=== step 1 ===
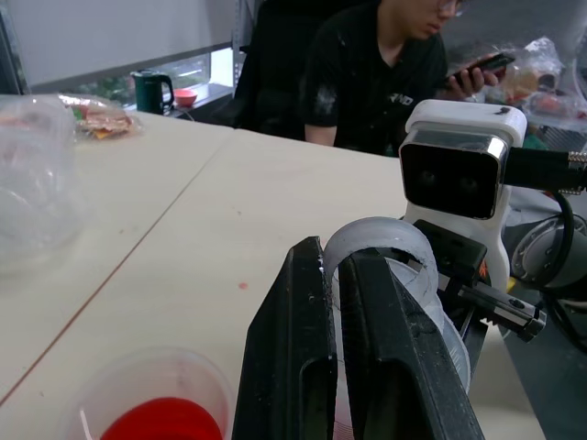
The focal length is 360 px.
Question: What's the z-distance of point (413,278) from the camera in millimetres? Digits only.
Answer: 97

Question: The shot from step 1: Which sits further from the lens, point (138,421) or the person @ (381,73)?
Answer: person @ (381,73)

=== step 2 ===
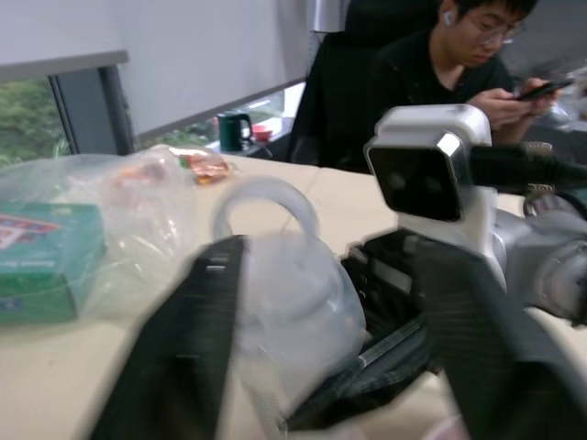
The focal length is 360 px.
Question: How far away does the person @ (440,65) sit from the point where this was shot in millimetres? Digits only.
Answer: 918

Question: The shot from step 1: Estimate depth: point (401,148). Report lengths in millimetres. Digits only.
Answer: 157

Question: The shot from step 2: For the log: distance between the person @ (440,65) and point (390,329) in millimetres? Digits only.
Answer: 969

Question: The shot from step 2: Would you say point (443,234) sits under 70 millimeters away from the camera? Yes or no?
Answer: no

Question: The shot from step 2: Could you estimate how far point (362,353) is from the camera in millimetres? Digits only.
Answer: 110

